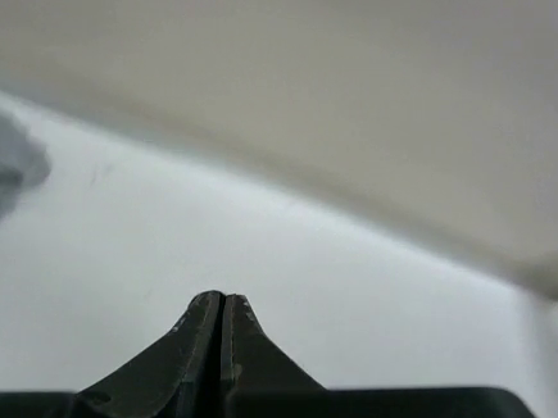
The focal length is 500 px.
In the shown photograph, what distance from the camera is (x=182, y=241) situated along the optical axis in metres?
0.53

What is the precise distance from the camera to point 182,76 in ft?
1.72

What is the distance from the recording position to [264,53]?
498 mm

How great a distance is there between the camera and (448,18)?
46.2 cm

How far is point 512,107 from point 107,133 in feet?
1.42

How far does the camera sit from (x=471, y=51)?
19.11 inches

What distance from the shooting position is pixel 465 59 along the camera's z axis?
19.34 inches

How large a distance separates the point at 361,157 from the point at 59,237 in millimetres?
342

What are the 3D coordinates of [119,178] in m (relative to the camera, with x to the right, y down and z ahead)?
(-0.173, -0.033, 0.534)

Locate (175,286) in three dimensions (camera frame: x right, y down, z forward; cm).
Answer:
(-10.4, 7.8, 48.9)

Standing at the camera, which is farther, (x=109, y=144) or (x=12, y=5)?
(x=109, y=144)

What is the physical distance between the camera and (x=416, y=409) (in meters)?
0.03

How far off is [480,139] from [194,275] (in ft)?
1.11

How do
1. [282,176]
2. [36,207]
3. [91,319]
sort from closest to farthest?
[91,319] → [36,207] → [282,176]

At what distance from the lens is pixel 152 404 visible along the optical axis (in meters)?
0.07

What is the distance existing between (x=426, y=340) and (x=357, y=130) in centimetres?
26.6

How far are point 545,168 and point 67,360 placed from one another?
21.40 inches

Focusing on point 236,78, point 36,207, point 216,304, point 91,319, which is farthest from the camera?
point 236,78

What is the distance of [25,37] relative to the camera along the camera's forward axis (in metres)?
0.50

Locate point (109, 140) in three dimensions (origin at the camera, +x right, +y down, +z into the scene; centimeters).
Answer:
(-19.2, -7.8, 56.0)

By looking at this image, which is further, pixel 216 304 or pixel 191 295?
pixel 191 295

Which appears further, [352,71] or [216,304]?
[352,71]

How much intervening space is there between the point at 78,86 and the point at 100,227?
0.544ft
